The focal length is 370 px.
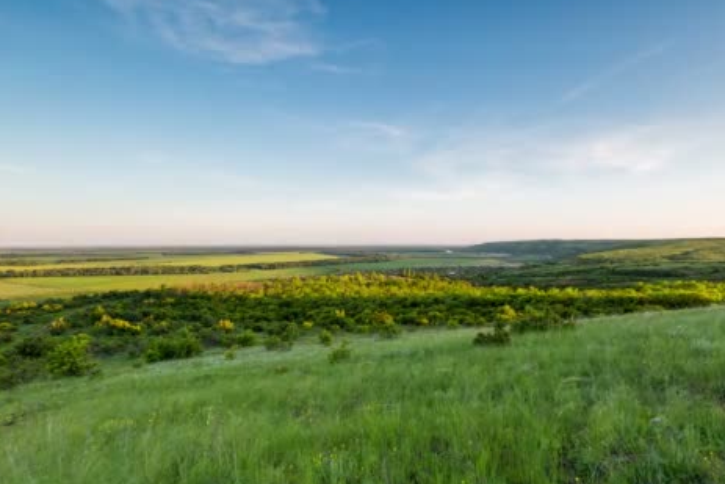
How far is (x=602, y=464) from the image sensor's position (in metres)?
2.98

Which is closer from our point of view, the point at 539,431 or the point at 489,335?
the point at 539,431

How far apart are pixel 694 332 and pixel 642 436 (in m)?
7.09

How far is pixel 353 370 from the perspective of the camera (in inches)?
377

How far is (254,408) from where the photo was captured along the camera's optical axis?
21.5 feet

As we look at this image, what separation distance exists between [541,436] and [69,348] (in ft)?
96.1

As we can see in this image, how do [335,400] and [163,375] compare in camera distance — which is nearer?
[335,400]

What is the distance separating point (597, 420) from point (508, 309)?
1581 inches

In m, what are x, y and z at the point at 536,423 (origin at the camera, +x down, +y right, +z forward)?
(1.86, 1.78, 3.64)

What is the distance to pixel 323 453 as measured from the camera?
363cm

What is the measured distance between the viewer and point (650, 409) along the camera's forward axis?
3804 millimetres

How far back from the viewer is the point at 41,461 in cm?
445

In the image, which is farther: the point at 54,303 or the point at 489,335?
the point at 54,303

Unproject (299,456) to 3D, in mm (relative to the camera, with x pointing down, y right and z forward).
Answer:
(2087, -582, 3615)

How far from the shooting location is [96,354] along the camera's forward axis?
3227 cm

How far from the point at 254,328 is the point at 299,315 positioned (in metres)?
7.00

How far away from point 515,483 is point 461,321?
36340mm

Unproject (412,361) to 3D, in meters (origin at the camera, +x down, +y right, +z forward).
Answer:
(3.36, 1.44, 10.20)

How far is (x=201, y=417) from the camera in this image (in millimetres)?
6212

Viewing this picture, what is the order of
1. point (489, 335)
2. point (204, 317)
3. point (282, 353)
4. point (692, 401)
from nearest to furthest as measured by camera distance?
point (692, 401) < point (489, 335) < point (282, 353) < point (204, 317)

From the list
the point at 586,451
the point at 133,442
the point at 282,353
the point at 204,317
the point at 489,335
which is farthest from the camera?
the point at 204,317

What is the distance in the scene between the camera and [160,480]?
3498 millimetres

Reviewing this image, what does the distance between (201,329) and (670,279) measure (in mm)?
84011
